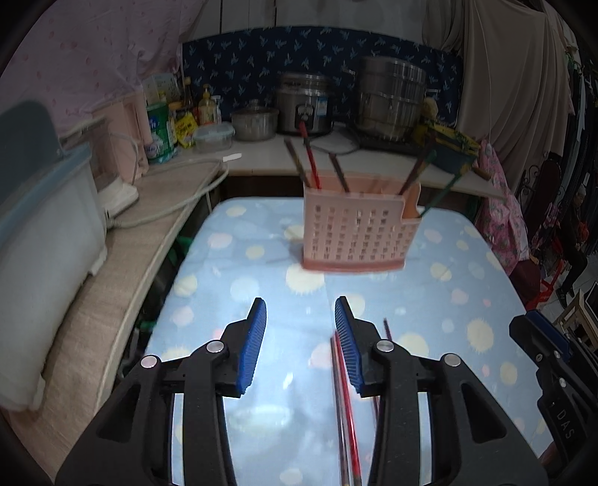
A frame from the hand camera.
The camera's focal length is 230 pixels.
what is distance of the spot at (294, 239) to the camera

roughly 436 mm

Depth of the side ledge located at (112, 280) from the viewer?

roughly 256 mm

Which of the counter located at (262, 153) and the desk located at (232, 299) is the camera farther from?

the counter

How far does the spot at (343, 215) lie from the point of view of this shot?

roughly 305 mm

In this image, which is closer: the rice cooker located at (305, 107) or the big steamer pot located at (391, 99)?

the big steamer pot

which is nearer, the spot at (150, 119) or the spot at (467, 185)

the spot at (150, 119)

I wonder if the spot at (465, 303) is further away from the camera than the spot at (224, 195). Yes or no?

no

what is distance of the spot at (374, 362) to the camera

roughly 71 mm

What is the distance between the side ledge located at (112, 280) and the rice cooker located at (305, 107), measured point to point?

roughly 801 mm

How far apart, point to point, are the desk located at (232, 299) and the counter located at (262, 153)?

roughly 521 mm

